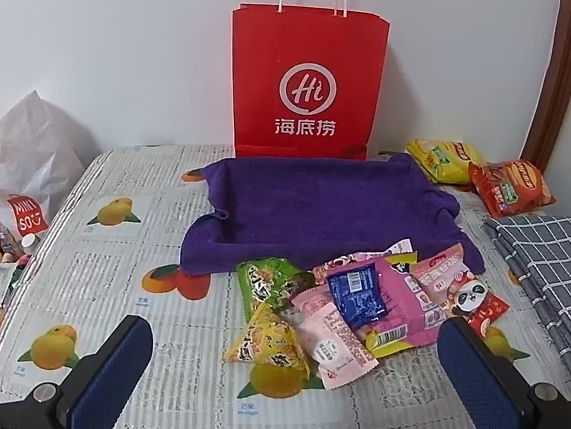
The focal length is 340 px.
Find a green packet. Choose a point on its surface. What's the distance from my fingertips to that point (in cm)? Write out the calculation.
Where the fingertips would meet: at (294, 310), depth ≈ 13.1 cm
Green packet: at (271, 280), depth ≈ 34.7 cm
Ahead = object depth - fingertip depth = 34.7 - 13.1 = 21.6 cm
Right of the fingertips ≈ -2.4 cm
Down from the fingertips ≈ 2.6 cm
Straight-line distance = sqrt(ahead^2 + right^2 + down^2) = sqrt(21.6^2 + (-2.4)^2 + 2.6^2) = 21.9 cm
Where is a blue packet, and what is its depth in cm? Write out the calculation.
Location: (355, 288)
Edge pixels: (349, 269), (365, 323)
Size in the image = sqrt((365 - 349)^2 + (323 - 269)^2) = 56 px
Actual size ≈ 5.8 cm
Depth = focal length * actual size / size in the image = 340 * 5.8 / 56 = 35.2 cm
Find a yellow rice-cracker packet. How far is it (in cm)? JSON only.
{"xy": [444, 162], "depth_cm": 57.2}
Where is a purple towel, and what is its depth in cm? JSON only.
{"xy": [308, 212], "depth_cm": 49.2}
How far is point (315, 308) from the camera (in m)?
0.341
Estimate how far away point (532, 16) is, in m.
0.508
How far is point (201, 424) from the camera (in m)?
0.252
